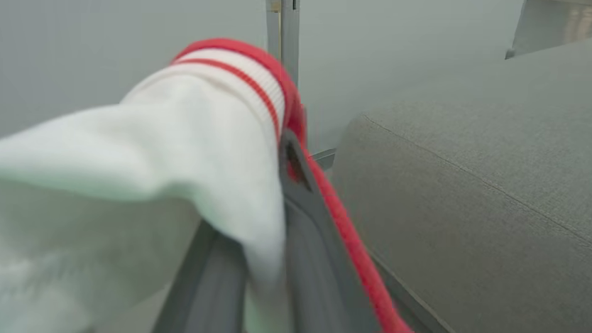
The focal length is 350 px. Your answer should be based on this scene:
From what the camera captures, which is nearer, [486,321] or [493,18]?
[486,321]

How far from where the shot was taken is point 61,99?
53.3cm

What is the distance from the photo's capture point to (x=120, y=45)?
54.8 centimetres

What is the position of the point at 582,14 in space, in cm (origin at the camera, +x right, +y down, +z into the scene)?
(253.8, -133.9, 310.3)

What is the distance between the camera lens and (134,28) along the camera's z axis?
548mm

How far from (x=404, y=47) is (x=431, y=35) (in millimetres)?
113

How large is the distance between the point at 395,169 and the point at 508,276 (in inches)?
7.35

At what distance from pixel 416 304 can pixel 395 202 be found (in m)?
0.17

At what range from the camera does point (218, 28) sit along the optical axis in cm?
63.7

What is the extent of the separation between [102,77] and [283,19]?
1.263 ft

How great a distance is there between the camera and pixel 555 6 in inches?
132.89

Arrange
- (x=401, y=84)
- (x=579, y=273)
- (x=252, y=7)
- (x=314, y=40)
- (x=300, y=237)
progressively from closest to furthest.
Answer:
(x=300, y=237), (x=579, y=273), (x=252, y=7), (x=314, y=40), (x=401, y=84)

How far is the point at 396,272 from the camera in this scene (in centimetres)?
58.4

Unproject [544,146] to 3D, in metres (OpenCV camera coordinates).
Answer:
(0.311, -0.026, 0.463)

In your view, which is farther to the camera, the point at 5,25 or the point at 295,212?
the point at 5,25

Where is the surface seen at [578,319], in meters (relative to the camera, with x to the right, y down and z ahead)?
(0.275, 0.149, 0.376)

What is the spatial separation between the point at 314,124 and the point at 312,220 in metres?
0.84

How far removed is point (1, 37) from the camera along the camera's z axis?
0.44 meters

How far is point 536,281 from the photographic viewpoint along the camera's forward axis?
1.321 feet

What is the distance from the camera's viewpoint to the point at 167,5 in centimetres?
56.1

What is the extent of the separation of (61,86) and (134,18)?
0.554ft

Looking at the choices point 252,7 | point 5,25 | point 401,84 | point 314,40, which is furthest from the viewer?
point 401,84

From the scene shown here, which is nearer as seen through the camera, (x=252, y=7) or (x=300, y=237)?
(x=300, y=237)
